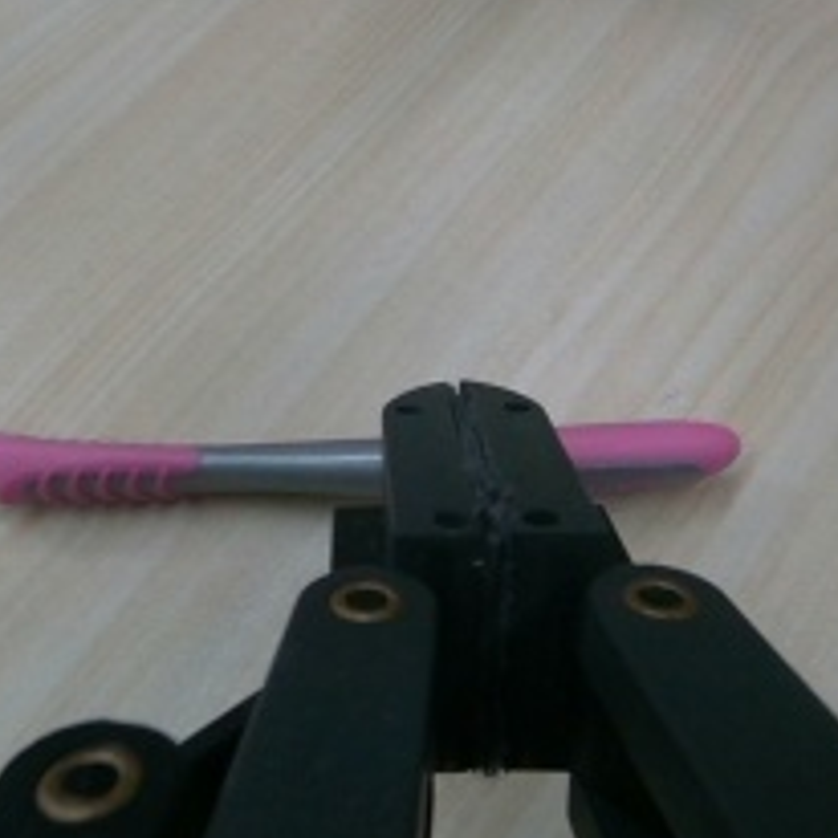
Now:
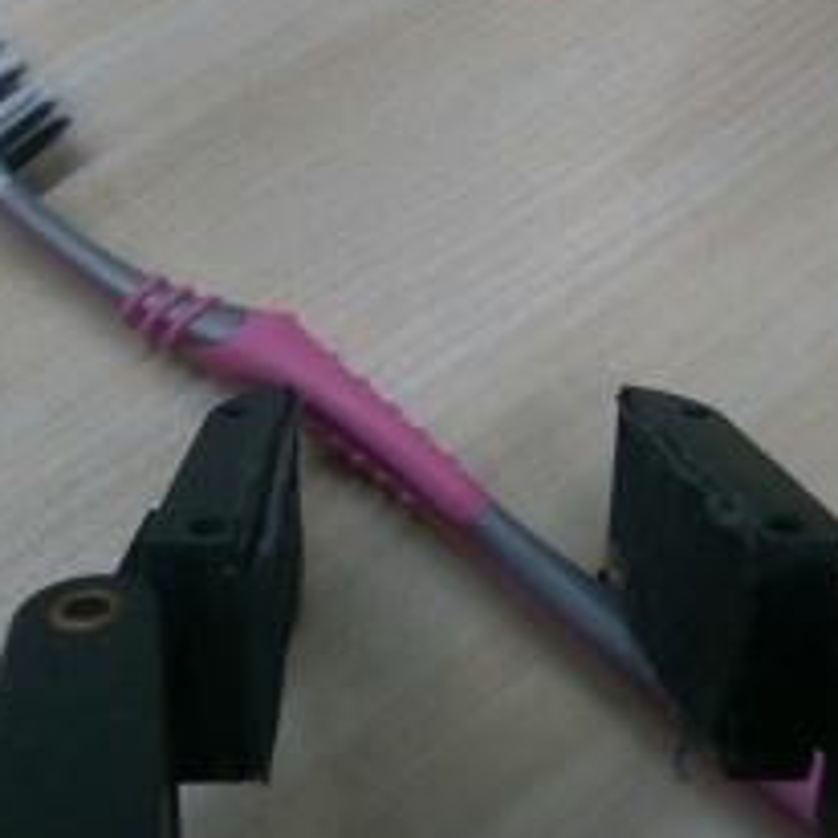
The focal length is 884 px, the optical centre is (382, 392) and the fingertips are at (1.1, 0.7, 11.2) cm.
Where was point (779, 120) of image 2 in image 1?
[386, 87]
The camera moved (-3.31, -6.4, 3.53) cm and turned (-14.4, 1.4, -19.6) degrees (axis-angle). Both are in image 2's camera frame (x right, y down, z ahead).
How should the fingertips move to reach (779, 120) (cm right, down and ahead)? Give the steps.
Match in image 1: (386, 87)
Lens distortion: small
Without the rotation = (386, 87) rotated by (14.4, -1.4, 19.6) degrees = (520, -167)
Disparity in y = -167 - 120 = -287 px
Pixels from centre = -167 - 392 = -559 px
Depth = (focal length × move down - pixels from centre × move ahead) / disparity = (884 × (-6.4) - (-559) × 3.53) / (-287) = (-5657.6 - (-1973.27)) / (-287) = -3684.33 / (-287) = 12.8 cm
Right of the camera = (x - centre x) × depth / focal length = (779 - 382) × 12.8 / 884 = 5.7 cm
Down from the camera = (y - centre y) × depth / focal length = (120 - 392) × 12.8 / 884 = -3.9 cm
Offset = (right, down, depth) - fingertips = (5.7, -3.9, 12.8) - (1.1, 0.7, 11.2) = (4.6, -4.6, 1.6) cm
Would closing now pinch that exact spot? no
